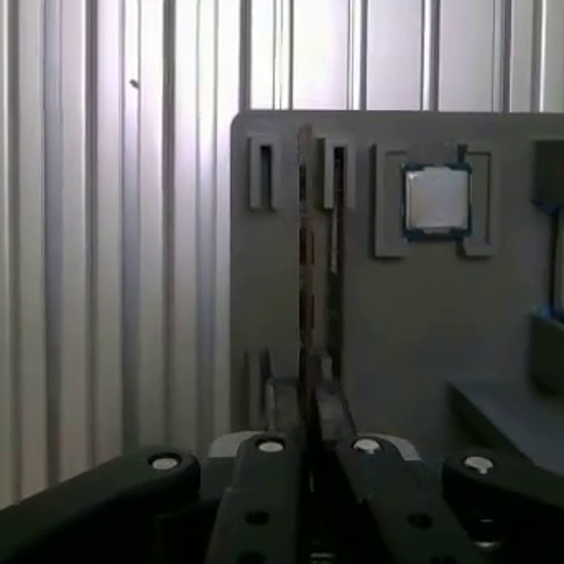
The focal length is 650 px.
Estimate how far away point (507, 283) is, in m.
0.339
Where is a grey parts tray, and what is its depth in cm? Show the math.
Position in the image: (438, 311)
Edges: (420, 448), (423, 114)
Span in the image = √((423 - 420)² + (448 - 114)²) = 334 px
Actual span ≈ 17.5 cm
Distance from the camera = focal length × actual span / span in the image = 650 × 17.5 / 334 = 34.1 cm
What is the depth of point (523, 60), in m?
0.342
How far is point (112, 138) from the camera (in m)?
0.334
